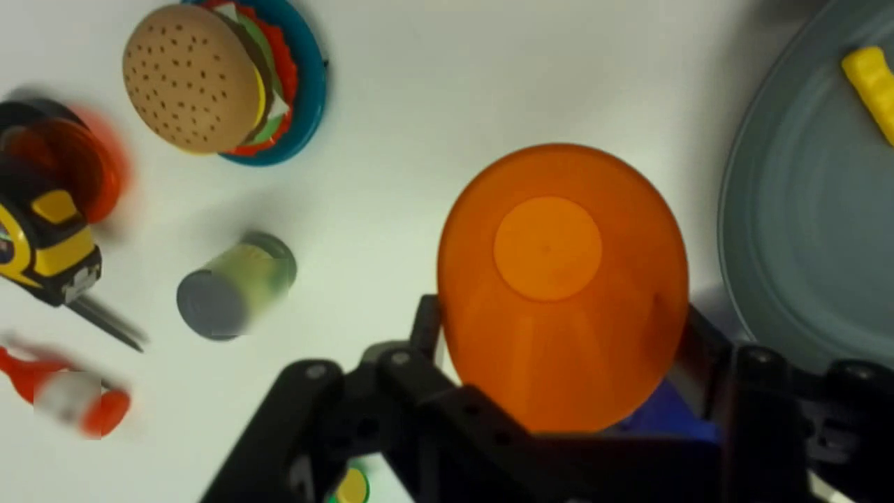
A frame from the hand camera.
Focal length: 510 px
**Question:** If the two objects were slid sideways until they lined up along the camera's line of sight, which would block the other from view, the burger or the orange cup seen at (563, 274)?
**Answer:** The orange cup.

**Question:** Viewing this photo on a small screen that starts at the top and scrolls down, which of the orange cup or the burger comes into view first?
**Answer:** The burger.

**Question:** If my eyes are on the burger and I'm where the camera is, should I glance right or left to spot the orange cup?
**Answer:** Right.

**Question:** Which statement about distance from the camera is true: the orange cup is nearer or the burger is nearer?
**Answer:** The orange cup is nearer.

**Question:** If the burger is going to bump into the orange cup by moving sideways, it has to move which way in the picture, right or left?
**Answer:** Right.

